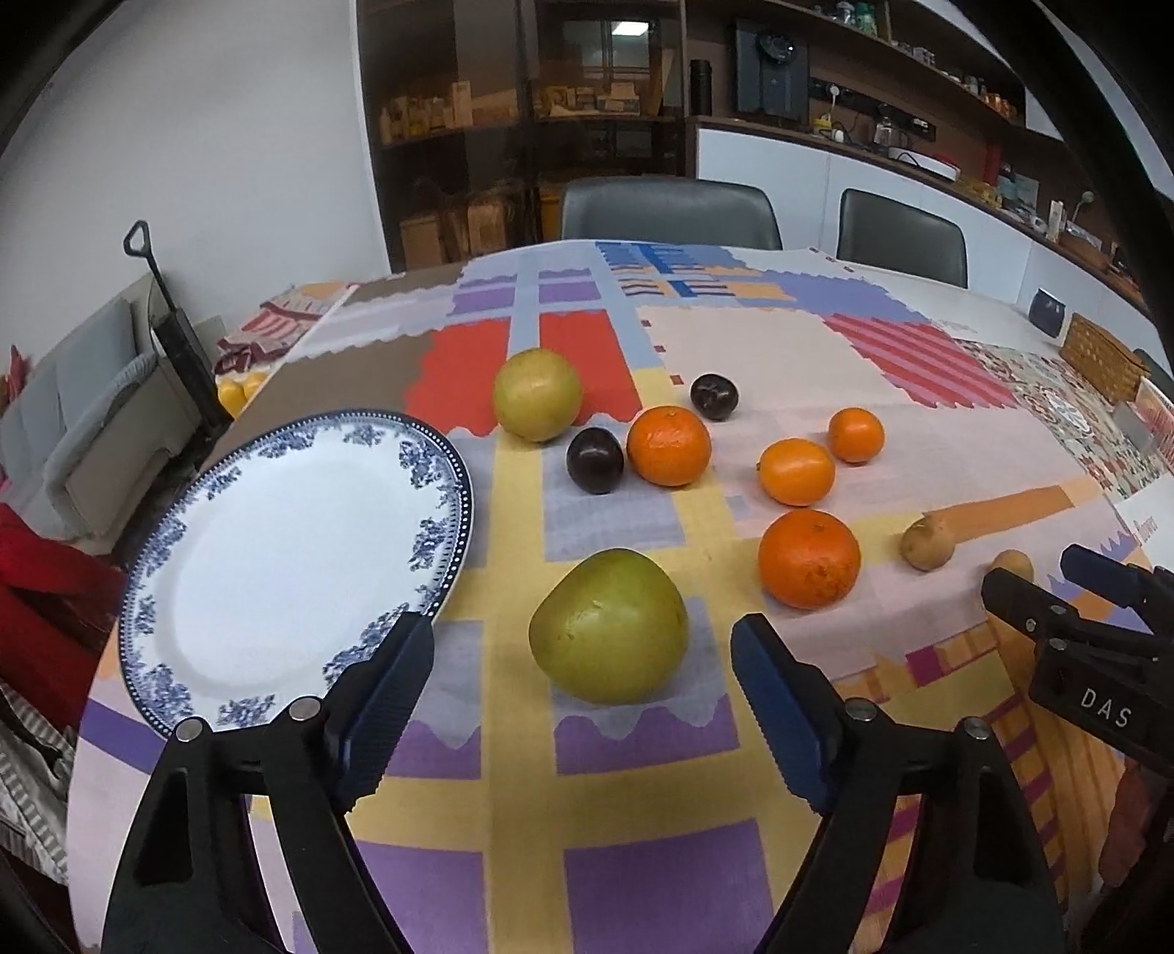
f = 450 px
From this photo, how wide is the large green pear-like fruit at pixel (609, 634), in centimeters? Roughly 4.5 centimeters.
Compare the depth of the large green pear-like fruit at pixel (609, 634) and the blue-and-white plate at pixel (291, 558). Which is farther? The blue-and-white plate is further away.
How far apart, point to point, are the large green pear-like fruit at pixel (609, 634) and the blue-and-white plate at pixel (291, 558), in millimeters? Roughly 162 millimeters.
